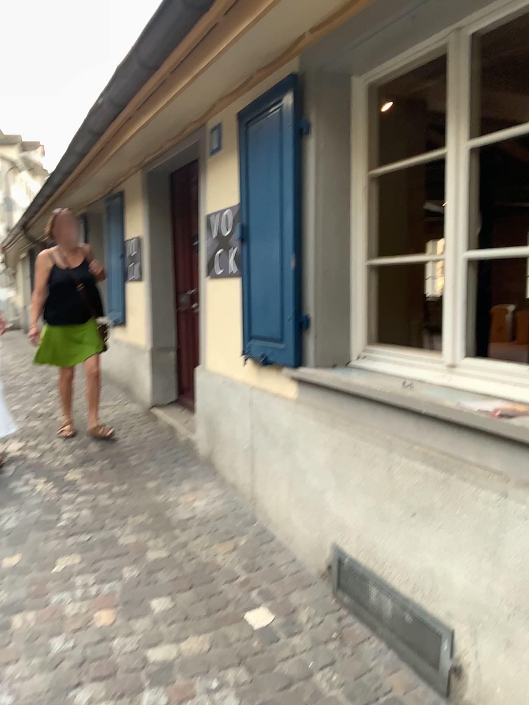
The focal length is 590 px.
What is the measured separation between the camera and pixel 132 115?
3.66m

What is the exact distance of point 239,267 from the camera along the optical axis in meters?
3.18

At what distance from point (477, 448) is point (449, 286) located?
63 centimetres

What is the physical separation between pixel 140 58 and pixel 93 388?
97.6 inches

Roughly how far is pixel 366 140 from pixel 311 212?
399mm

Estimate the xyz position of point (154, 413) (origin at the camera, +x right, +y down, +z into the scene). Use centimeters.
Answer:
(-94, 53, 497)

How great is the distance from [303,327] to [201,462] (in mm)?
1664

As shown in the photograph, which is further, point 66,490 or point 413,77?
point 66,490

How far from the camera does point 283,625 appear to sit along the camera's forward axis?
2262 mm

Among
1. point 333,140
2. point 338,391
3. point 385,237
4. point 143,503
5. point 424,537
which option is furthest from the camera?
point 143,503

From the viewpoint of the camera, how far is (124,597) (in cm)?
244

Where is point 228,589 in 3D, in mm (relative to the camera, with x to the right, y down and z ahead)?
(-157, 1015, 2500)

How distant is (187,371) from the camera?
4633mm

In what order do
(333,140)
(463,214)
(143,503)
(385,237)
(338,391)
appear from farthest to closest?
(143,503), (385,237), (333,140), (338,391), (463,214)

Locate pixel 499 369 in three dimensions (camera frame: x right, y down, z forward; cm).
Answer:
(79, 6, 200)

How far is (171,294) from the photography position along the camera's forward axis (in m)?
4.76

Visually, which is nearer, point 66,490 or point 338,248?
point 338,248

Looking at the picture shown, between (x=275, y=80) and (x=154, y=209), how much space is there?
7.63 ft

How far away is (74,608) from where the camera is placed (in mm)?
2354

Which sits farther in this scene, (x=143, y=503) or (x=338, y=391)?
(x=143, y=503)

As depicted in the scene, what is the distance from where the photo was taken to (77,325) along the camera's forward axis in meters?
4.38

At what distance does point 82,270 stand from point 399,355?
2.75 m

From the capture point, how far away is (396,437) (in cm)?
202
